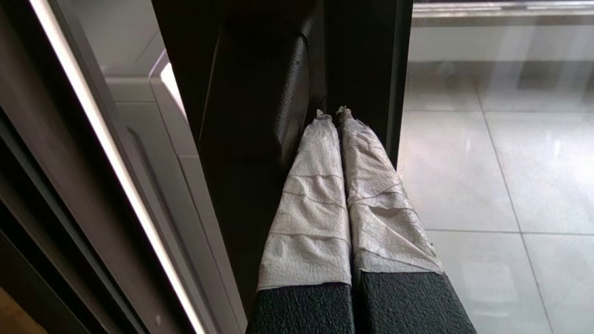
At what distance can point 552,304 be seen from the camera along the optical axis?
1.137m

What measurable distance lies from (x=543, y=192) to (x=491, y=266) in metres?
0.330

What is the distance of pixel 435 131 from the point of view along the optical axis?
1551mm

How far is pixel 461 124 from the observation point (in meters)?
1.565

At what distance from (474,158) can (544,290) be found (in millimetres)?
469

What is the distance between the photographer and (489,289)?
1.173 meters

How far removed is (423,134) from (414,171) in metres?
0.179

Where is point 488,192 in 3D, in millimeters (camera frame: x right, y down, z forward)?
(597, 80, 1372)

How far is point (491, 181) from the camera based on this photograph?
1.397m

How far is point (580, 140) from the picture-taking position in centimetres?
147.9

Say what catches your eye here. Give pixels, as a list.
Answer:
- small black handle (255, 110)

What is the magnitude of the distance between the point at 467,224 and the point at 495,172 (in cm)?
23.7

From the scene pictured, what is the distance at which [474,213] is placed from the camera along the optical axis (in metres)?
1.325

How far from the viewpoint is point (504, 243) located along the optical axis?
1254 mm

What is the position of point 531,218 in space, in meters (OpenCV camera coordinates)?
(0.696, 0.151, 1.304)
